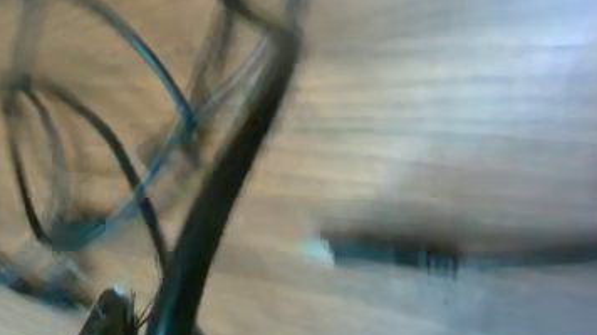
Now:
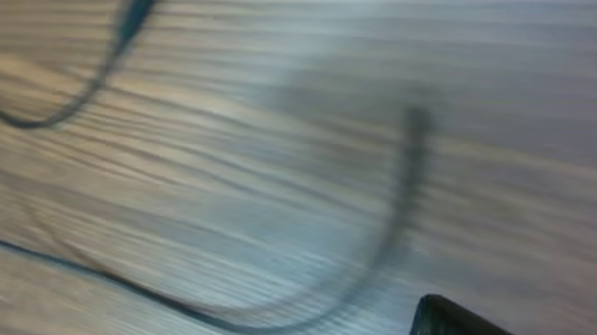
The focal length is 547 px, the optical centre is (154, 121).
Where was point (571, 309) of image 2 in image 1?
out of view
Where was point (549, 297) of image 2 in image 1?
out of view
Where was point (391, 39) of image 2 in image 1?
out of view
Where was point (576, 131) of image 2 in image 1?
out of view
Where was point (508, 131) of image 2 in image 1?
out of view
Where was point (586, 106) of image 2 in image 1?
out of view
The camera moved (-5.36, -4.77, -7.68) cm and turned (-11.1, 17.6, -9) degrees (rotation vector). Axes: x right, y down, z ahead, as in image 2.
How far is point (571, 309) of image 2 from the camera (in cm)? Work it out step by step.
Match in image 1: out of view, so can't triangulate
Depth by eye: about 22.8 cm
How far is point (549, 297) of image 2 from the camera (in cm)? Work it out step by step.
Match in image 1: out of view, so can't triangulate
Depth by eye: about 23.1 cm
